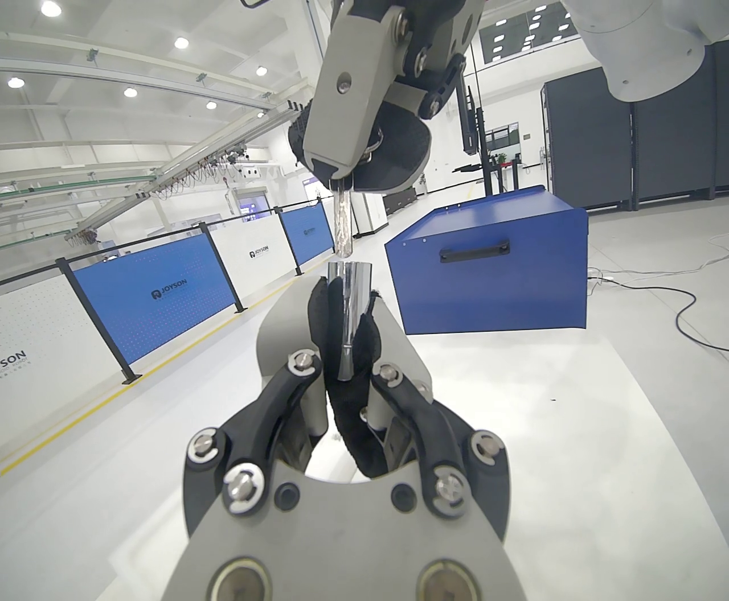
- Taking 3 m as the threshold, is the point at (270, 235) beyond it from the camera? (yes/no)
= Yes
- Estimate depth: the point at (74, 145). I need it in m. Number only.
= 4.00
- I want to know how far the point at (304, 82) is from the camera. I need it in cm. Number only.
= 480
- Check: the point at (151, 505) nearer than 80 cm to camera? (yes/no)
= No
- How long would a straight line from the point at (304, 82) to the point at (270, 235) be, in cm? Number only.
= 304
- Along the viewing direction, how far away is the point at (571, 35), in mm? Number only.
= 4405
